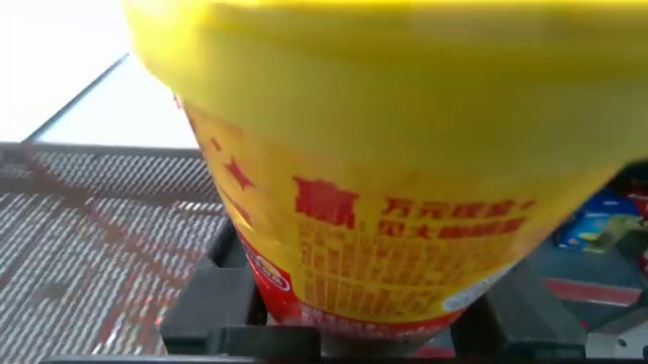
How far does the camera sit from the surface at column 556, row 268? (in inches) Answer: 28.5 in
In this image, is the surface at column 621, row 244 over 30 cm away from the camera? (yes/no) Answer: yes
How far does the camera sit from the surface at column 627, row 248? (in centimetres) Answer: 72.8 cm
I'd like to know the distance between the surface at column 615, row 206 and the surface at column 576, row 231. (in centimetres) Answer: 8.4 cm
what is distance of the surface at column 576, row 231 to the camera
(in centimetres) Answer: 69.9 cm
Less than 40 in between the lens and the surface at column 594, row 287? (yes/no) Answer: yes
